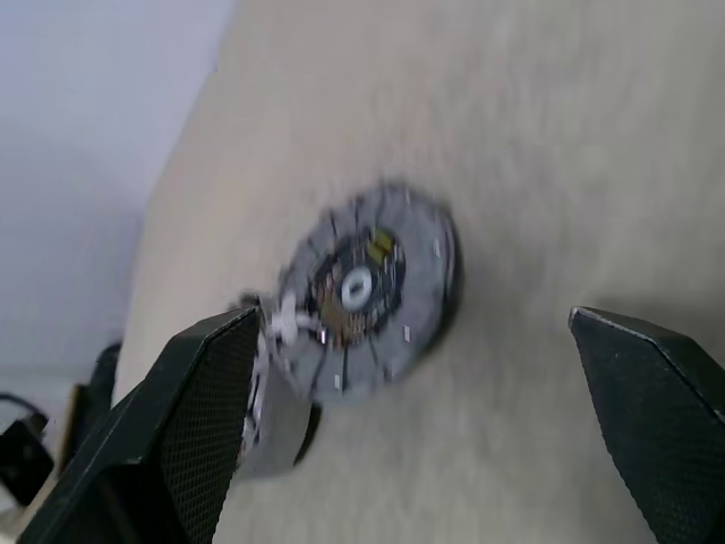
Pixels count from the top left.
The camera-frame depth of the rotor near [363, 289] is 15.4 centimetres.
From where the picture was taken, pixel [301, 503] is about 18.3 centimetres away.
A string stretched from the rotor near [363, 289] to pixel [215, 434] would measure 8.7 centimetres.
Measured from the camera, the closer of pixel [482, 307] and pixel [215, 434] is pixel [215, 434].
